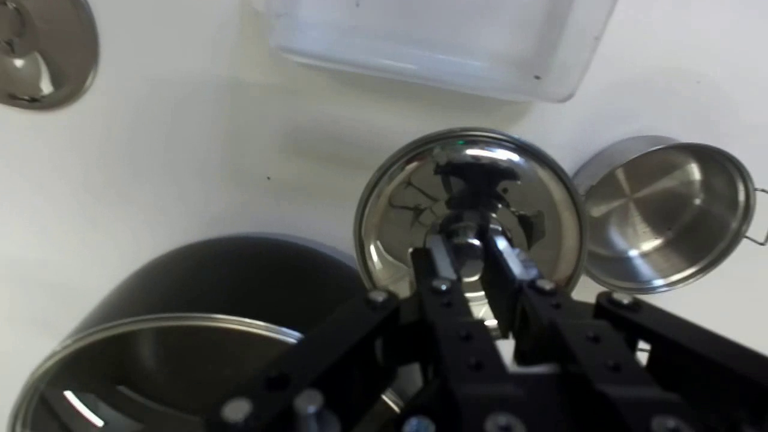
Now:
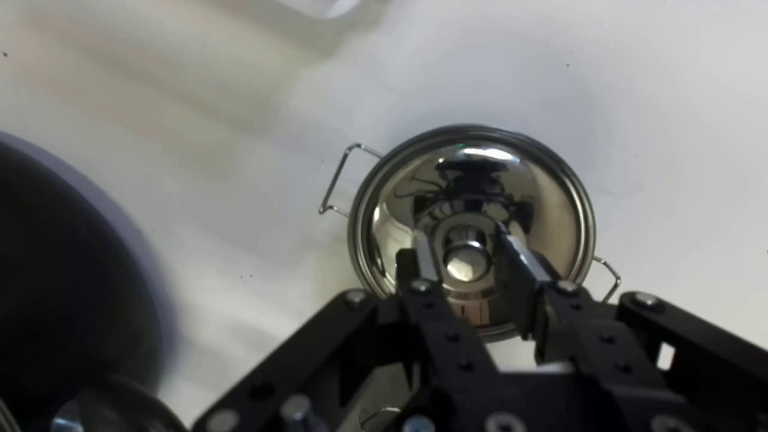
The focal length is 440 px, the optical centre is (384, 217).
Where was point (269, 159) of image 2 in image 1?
hidden
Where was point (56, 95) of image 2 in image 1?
[310, 195]
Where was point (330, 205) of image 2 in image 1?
hidden
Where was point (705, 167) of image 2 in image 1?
out of view
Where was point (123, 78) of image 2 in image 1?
[360, 172]
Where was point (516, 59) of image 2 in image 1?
[657, 88]
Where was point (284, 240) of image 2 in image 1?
hidden
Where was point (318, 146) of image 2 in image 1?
hidden
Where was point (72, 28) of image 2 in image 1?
[321, 147]
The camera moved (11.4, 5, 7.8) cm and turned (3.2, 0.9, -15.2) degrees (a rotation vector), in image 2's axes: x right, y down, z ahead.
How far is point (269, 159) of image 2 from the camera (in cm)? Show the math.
Match in image 1: hidden, so can't triangulate
Depth ≈ 22.1 cm
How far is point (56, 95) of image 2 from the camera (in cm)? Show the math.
Match in image 1: (310, 195)
Lens distortion: small
Without the rotation = (310, 195) rotated by (-3.2, -0.9, 15.2) degrees = (308, 200)
Parallax in x = 308 − 56 = 252 px
Pixels from centre = 308 − 384 = -76 px
Depth = (focal length × move right − pixels from centre × move ahead) ÷ parallax = (440 × 11.4 − (-76) × 7.8) ÷ 252 = (5016 − (-592.8)) ÷ 252 = 5608.8 ÷ 252 = 22.3 cm
